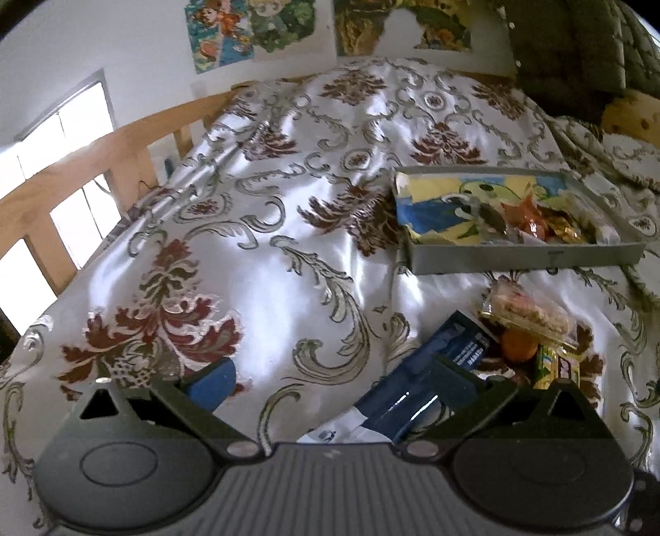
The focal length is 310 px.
**Question:** The spot at [429, 283] — depth? Measure in cm.
**Answer:** 29.8

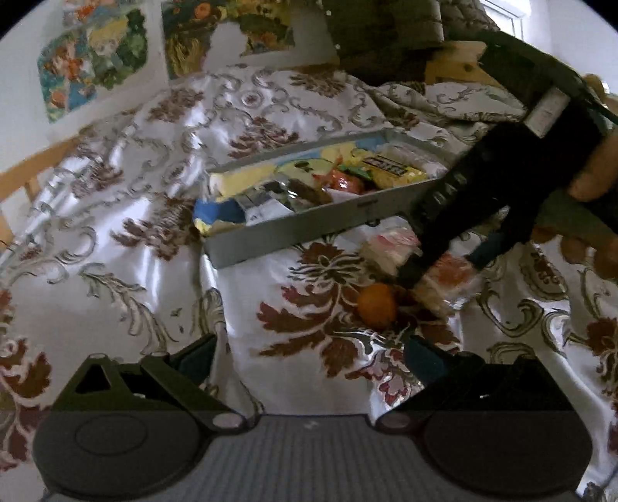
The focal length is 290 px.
**Question:** The spot at [261, 133] — depth? Measure in cm.
**Answer:** 58.0

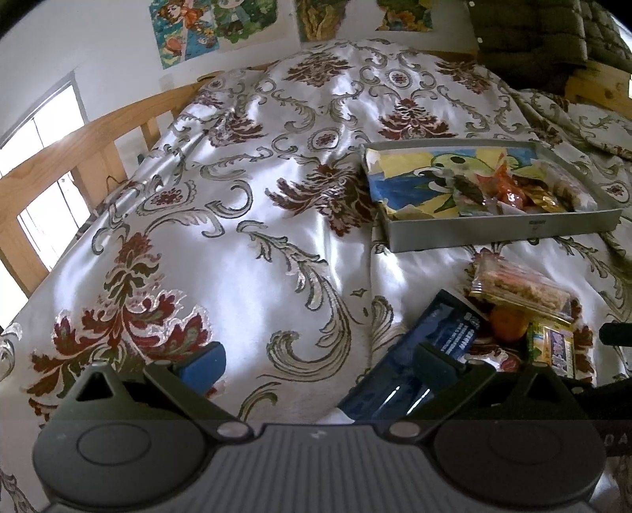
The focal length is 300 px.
**Question:** The spot at [403, 238] — depth? Measure in cm.
**Answer:** 27.1

